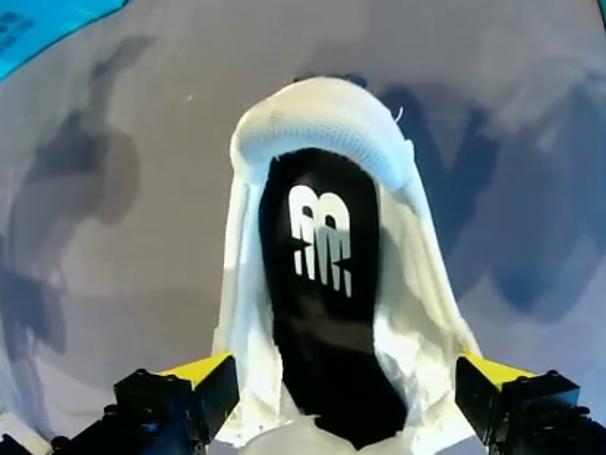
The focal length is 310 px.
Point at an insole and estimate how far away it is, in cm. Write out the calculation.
Pixel: (316, 249)
Edge pixels: (272, 306), (376, 293)
Apparent size = sqrt((376 - 272)^2 + (306 - 293)^2) = 105 px
Physical size: about 5.7 cm
Depth = focal length * physical size / apparent size = 310 * 5.7 / 105 = 16.8 cm
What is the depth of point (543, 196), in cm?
18.3
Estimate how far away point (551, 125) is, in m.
0.170
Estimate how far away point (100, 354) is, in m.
0.220
